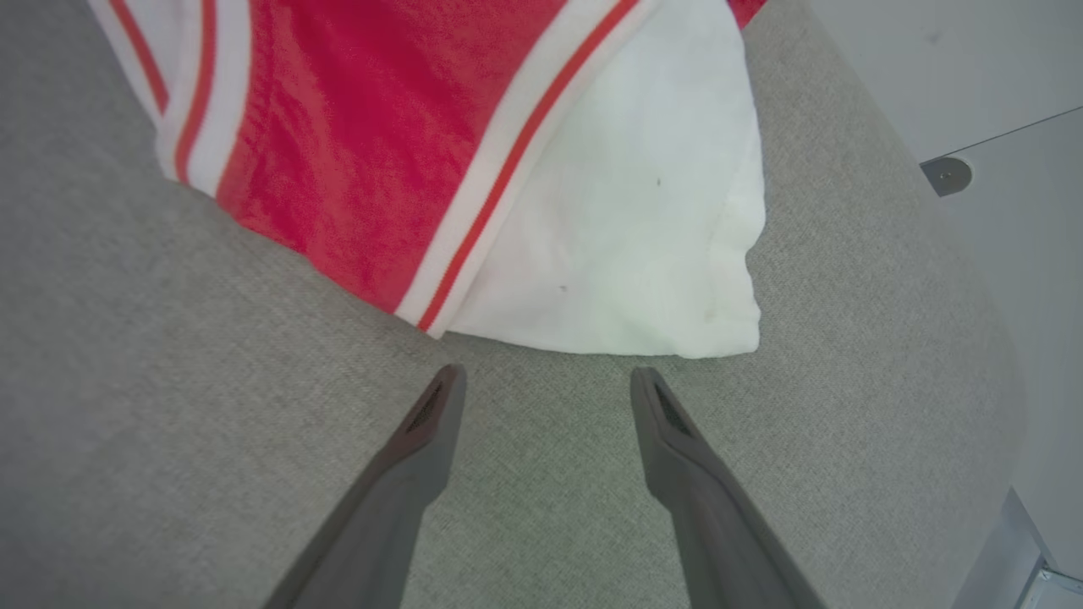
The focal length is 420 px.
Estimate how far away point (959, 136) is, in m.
0.353
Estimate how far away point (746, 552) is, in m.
0.061
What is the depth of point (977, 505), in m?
0.232
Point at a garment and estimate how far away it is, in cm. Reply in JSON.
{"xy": [437, 140], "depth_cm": 12.6}
